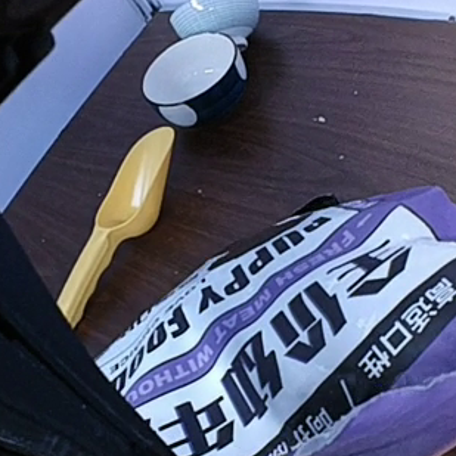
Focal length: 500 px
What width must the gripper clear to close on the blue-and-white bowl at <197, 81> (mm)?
107 mm
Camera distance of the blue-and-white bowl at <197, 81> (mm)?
490 mm
